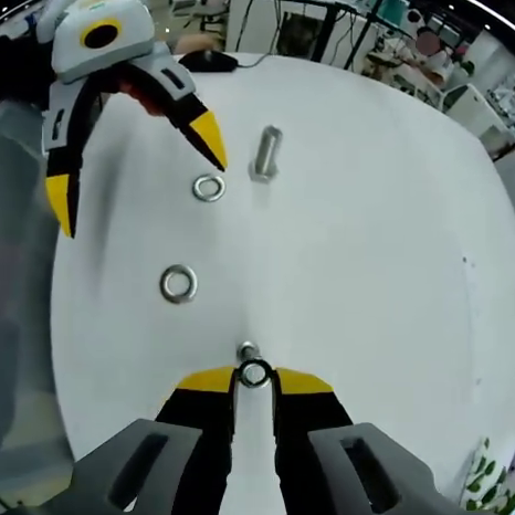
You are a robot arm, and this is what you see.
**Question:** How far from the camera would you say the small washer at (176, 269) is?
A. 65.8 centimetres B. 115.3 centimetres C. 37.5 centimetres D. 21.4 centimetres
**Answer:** D.

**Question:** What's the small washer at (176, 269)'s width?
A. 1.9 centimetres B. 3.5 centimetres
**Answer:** B.

